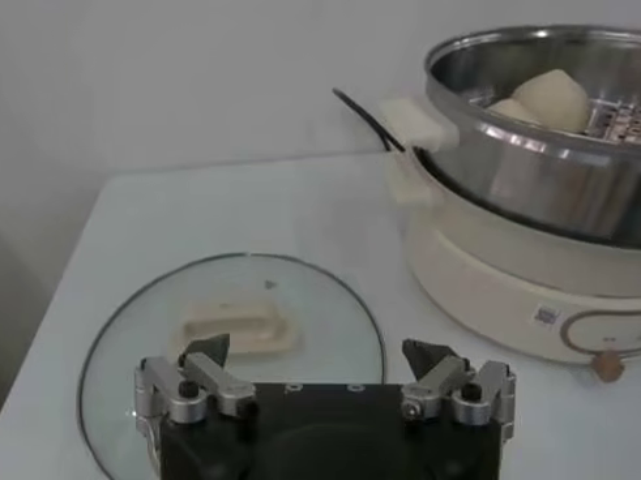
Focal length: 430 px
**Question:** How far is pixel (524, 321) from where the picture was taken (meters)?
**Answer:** 0.39 m

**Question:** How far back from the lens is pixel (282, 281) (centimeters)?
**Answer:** 48 cm

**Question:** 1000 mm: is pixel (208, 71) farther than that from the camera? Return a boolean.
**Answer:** false

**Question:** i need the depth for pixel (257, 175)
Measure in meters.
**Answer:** 0.65 m

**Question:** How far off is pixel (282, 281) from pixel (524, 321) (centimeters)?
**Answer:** 24 cm

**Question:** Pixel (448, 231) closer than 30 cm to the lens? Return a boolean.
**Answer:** false

